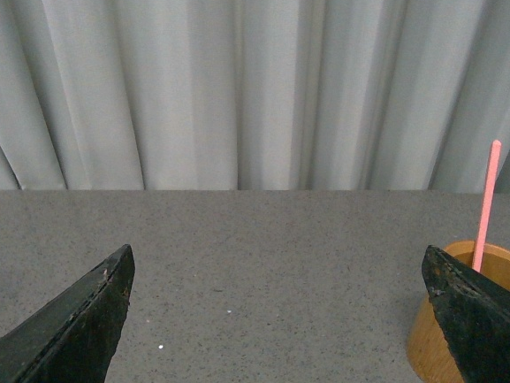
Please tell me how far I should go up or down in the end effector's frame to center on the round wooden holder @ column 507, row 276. The TCP, moving up or down in gripper coordinates to center on the round wooden holder @ column 507, row 276, needs to go 171 mm down.
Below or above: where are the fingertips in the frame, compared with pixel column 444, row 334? The fingertips appear above pixel column 444, row 334 in the frame.
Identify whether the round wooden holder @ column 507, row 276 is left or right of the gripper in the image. From what I can see, right.
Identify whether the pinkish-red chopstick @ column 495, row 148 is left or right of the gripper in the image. From what I can see, right.
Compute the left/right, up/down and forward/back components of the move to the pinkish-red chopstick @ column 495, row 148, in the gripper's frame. You'd move 224 mm right, 69 mm down and 214 mm forward.
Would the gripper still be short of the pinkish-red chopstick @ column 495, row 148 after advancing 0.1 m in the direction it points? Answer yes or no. yes
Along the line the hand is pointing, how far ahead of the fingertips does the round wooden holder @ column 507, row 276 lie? 156 mm ahead.
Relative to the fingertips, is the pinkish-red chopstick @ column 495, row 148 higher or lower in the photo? In the photo, the pinkish-red chopstick @ column 495, row 148 appears higher than the fingertips.
